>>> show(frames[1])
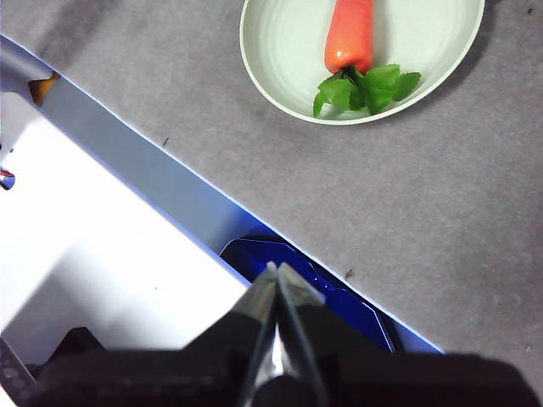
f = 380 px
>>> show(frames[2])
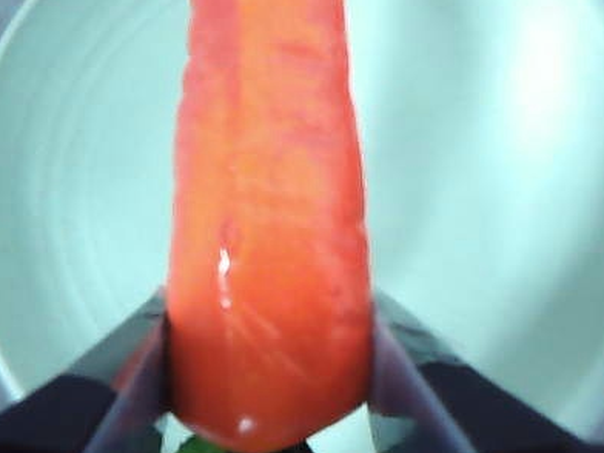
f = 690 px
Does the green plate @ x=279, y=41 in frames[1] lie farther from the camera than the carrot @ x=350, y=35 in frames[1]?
Yes.

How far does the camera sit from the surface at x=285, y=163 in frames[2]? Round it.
The surface at x=285, y=163 in frames[2] lies at roughly 12 cm from the camera.

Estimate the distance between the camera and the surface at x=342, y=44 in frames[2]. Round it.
The surface at x=342, y=44 in frames[2] has a depth from the camera of 13 cm.

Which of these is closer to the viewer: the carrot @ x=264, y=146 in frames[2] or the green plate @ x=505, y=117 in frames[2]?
In the depth comparison of the carrot @ x=264, y=146 in frames[2] and the green plate @ x=505, y=117 in frames[2], the closer one is the carrot.

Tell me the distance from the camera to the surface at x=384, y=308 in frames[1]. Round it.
The distance between the lens and the surface at x=384, y=308 in frames[1] is 29 cm.

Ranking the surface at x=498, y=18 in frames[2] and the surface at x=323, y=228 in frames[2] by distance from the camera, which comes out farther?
For the surface at x=498, y=18 in frames[2] versus the surface at x=323, y=228 in frames[2], the deeper object is the surface at x=498, y=18 in frames[2].

